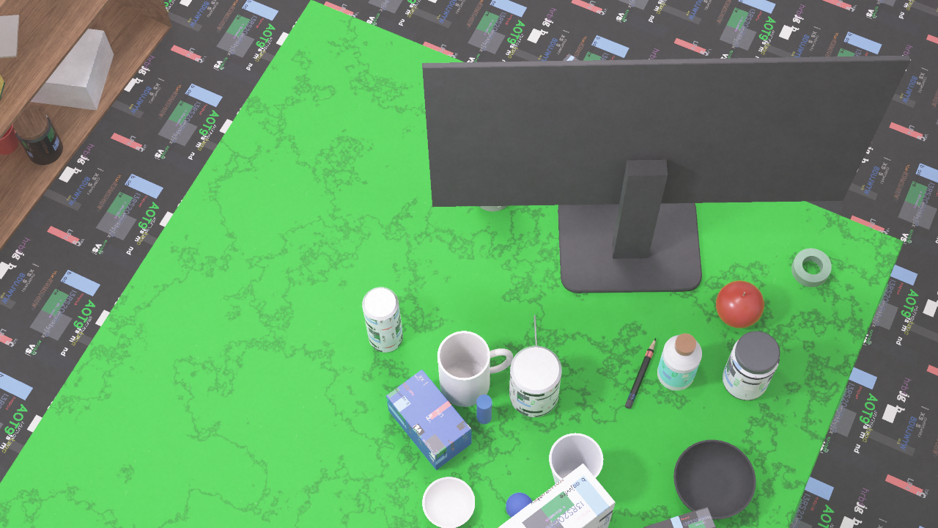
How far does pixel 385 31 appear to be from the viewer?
2458 mm

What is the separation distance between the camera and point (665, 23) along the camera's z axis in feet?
11.167

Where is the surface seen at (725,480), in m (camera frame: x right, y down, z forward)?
(0.375, 0.317, 2.113)

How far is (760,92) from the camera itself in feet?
6.144

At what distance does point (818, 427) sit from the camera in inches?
84.68

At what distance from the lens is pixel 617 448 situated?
7.021 ft

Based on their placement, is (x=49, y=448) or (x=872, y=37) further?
(x=872, y=37)

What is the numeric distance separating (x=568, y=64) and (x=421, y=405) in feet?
1.878

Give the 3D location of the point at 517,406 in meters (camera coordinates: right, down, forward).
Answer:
(0.072, 0.212, 2.144)

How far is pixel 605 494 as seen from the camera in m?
1.871

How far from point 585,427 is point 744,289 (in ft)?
1.043

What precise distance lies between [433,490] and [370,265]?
0.382m

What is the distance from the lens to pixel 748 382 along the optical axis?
2.098 m

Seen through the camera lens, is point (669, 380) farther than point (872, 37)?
No

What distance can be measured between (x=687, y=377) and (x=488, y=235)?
15.55 inches

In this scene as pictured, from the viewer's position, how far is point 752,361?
206.7cm

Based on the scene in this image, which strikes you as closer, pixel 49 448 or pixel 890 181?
pixel 49 448
